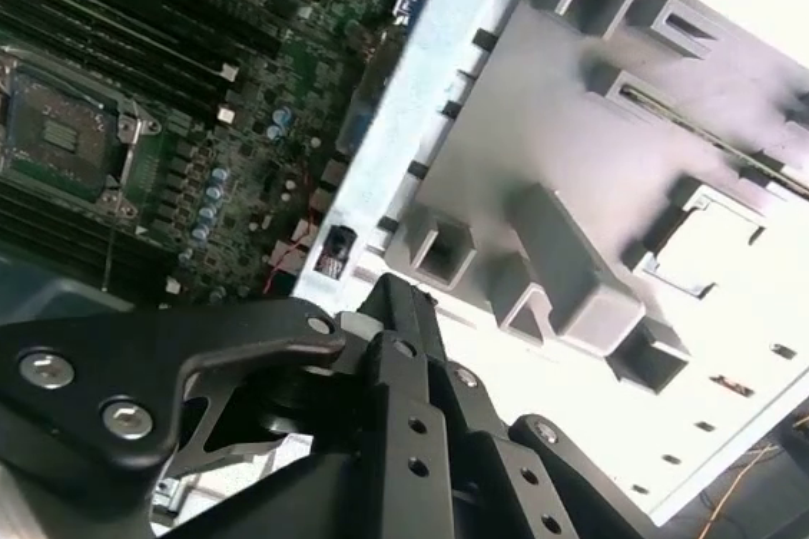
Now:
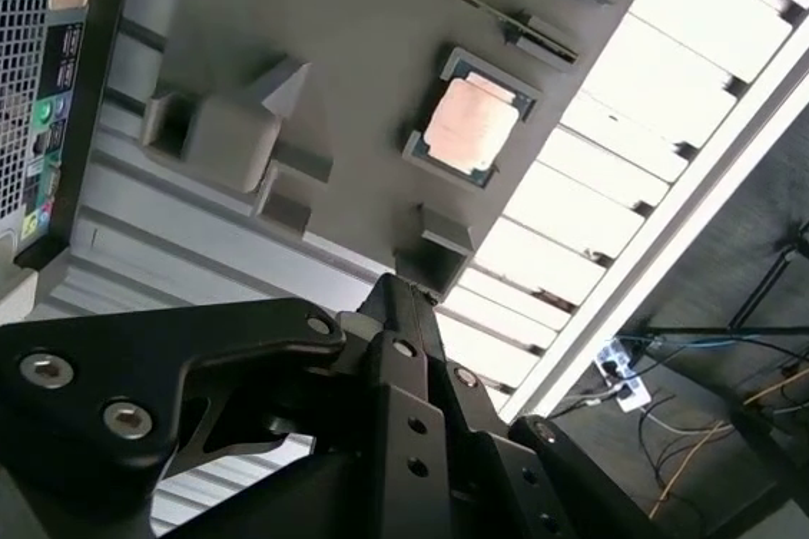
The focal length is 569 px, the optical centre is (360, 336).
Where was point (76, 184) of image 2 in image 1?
hidden
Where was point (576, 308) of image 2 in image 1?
[752, 393]
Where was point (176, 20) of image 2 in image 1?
[438, 152]
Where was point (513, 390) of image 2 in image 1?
[679, 461]
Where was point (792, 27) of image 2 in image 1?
out of view
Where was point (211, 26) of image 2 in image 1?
[474, 160]
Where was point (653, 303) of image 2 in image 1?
hidden
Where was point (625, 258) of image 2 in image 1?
[807, 353]
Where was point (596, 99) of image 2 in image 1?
[808, 221]
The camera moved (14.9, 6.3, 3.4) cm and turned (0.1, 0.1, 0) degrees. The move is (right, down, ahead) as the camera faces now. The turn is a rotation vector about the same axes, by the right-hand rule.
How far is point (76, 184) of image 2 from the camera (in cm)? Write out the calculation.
In image 1: hidden, so can't triangulate
Depth by eye: about 34.3 cm
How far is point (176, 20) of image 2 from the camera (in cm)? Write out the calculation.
In image 1: (438, 152)
Lens distortion: small
Corrected for the turn = (438, 152) rotated by (-0.1, -0.1, 0) degrees = (437, 153)
Shift in x = 437 - 176 = 261 px
Pixels from centre = 437 - 360 = 77 px
Depth = (focal length * move right - pixels from centre * move ahead) / shift = (569 * 14.9 - 77 * 3.4) / 261 = (8478.1 - 261.8) / 261 = 8216.3 / 261 = 31.5 cm
